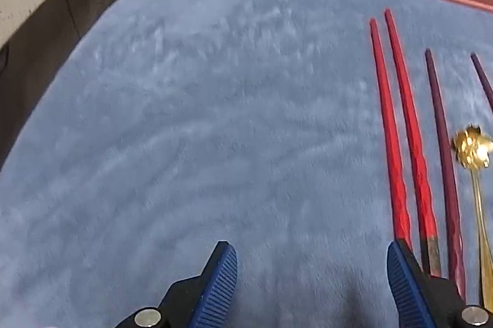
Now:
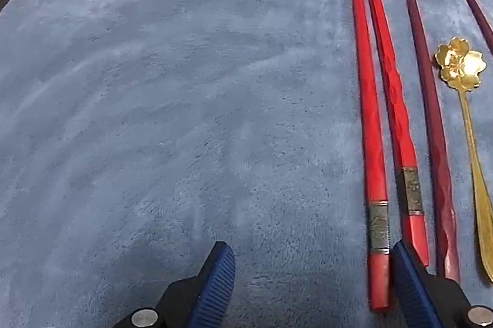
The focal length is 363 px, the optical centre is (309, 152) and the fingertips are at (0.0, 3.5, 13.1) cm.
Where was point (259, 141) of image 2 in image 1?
[316, 216]
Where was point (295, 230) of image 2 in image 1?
[346, 285]
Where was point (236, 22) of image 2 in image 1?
[290, 108]
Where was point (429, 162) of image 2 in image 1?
[446, 231]
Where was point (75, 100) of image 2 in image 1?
[153, 171]
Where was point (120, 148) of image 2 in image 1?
[199, 217]
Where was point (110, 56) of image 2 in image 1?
[182, 133]
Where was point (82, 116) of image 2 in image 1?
[161, 186]
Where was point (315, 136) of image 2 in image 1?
[359, 211]
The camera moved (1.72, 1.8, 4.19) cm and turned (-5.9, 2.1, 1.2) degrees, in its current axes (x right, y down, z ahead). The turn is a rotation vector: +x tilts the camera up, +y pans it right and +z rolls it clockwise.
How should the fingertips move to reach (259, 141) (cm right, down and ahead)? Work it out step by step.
Match in image 1: (316, 216)
Lens distortion: small
Without the rotation = (316, 216) rotated by (5.9, -2.1, -1.2) degrees = (304, 178)
Disparity in x = 304 − 259 = 45 px
Pixels from centre = 304 − 309 = -5 px
Depth = (focal length × move right − pixels from centre × move ahead) / disparity = (363 × 1.72 − (-5) × 4.19) / 45 = (624.36 − (-20.95)) / 45 = 645.31 / 45 = 14.3 cm
Right of the camera = (x − centre x) × depth / focal length = (259 − 309) × 14.3 / 363 = -2.0 cm
Down from the camera = (y − centre y) × depth / focal length = (141 − 152) × 14.3 / 363 = -0.4 cm
Offset = (right, down, depth) − fingertips = (-2.0, -0.4, 14.3) − (0.0, 3.5, 13.1) = (-2.0, -3.9, 1.2) cm
Between the fingers? no
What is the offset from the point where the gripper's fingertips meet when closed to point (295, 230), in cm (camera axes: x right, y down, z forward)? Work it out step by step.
Match in image 1: (346, 285)
Lens distortion: too large to triangulate
Depth ≈ 12.7 cm
Right of the camera = (x − centre x) × depth / focal length = (295 − 309) × 12.7 / 363 = -0.5 cm
Down from the camera = (y − centre y) × depth / focal length = (230 − 152) × 12.7 / 363 = 2.7 cm
Offset = (right, down, depth) − fingertips = (-0.5, 2.7, 12.7) − (0.0, 3.5, 13.1) = (-0.5, -0.8, -0.4) cm
Between the fingers? yes
